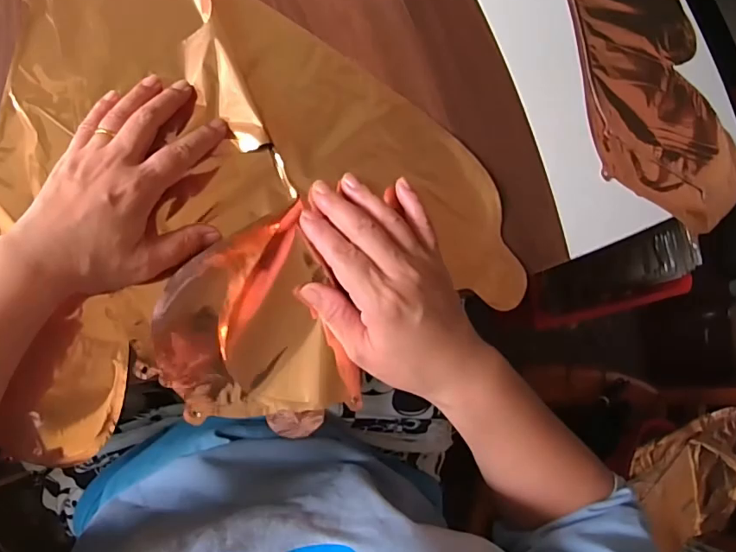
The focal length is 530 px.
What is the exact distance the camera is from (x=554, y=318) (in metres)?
0.715

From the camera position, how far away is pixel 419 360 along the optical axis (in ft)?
1.049

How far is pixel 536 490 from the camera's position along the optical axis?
34.5 cm

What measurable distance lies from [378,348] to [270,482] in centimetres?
16.0

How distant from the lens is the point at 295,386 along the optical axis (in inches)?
13.15

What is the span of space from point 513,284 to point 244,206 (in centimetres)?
20.7

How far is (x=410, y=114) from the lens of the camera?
1.249 feet

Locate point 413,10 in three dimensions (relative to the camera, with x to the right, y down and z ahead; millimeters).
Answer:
(47, -209, 393)

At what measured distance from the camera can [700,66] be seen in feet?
1.638

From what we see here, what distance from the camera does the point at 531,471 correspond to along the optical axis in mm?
341

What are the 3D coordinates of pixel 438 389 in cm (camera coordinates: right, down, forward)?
(4.7, 7.1, 32.9)

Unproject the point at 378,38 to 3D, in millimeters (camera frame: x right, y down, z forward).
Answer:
(15, -180, 382)

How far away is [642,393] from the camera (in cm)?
83.3

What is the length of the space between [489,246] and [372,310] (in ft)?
0.402

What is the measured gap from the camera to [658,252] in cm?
74.9
